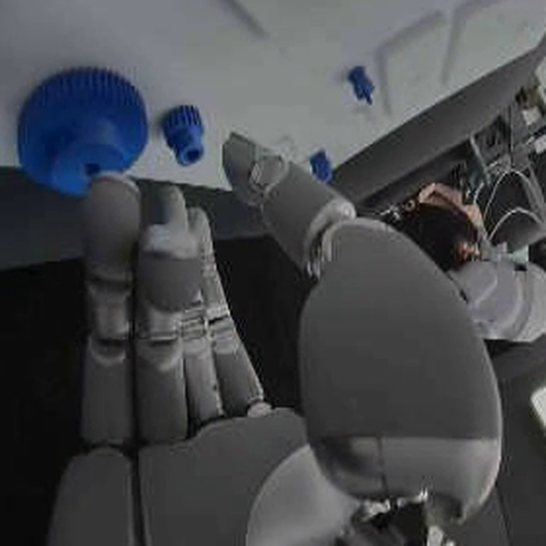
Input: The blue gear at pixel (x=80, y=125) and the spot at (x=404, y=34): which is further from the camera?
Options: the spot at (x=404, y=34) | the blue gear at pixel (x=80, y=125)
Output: the spot at (x=404, y=34)
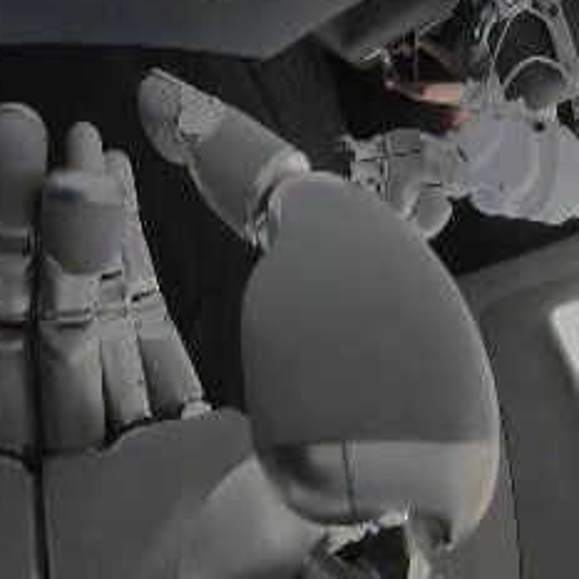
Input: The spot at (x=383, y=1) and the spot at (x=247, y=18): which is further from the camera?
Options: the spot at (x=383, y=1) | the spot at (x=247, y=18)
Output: the spot at (x=383, y=1)
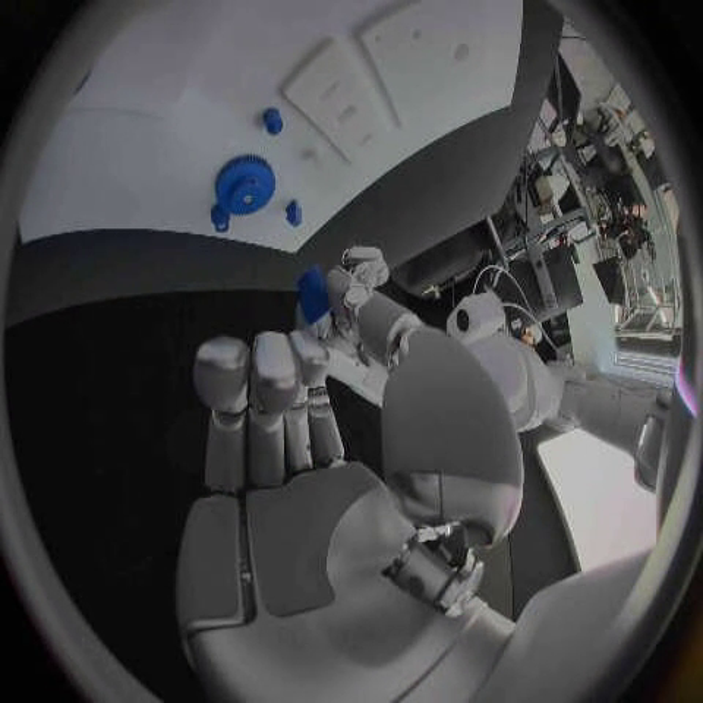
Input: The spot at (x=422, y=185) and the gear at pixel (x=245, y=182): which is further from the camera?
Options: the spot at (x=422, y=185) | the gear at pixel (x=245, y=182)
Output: the spot at (x=422, y=185)
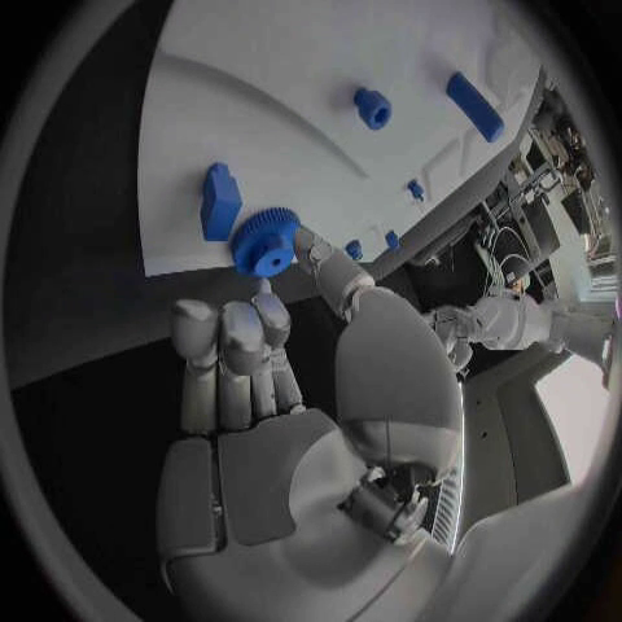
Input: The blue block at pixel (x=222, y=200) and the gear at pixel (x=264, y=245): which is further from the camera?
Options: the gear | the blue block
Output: the gear
